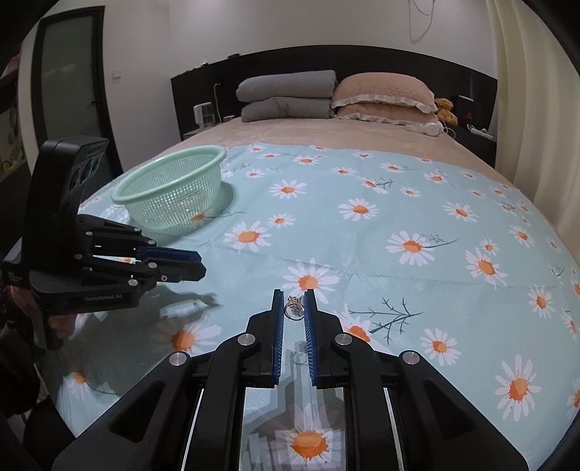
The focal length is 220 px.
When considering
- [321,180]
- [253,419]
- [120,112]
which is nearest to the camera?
[253,419]

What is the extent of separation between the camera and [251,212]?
12.78 inches

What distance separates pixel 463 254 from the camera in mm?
214

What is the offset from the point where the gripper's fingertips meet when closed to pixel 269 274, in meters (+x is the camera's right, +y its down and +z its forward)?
(-0.022, -0.002, 0.097)

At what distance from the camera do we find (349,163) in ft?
1.530

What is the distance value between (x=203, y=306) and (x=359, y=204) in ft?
0.828

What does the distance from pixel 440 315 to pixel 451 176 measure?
416mm

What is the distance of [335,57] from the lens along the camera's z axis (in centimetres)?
122.0

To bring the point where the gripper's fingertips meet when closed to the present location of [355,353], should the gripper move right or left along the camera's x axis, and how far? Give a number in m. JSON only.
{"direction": "right", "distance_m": 0.020}

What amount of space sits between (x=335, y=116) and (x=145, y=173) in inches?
48.68

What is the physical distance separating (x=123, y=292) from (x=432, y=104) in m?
1.518

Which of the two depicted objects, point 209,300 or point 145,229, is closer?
point 209,300

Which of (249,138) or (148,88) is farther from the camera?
(148,88)

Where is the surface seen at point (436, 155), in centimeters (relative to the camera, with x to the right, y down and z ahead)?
(46.4, -26.9, 55.5)

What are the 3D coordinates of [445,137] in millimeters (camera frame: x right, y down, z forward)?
(841, -560, 890)

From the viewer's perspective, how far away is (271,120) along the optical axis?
1.206 m

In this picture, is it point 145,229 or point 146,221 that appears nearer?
point 146,221

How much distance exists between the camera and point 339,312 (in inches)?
7.29

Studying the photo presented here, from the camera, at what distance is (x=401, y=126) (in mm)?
1021

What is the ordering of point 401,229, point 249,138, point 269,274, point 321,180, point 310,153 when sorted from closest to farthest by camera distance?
point 269,274 < point 401,229 < point 321,180 < point 310,153 < point 249,138

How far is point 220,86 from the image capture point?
159.2 cm

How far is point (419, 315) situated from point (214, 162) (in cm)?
30.6

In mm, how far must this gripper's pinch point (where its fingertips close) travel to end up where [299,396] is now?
72

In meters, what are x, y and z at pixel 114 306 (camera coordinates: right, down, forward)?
(-0.105, 0.039, 0.098)

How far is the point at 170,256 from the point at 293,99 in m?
1.358

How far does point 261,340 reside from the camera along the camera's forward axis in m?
0.074

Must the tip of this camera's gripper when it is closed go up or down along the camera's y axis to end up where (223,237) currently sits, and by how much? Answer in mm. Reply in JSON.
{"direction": "up", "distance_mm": 40}
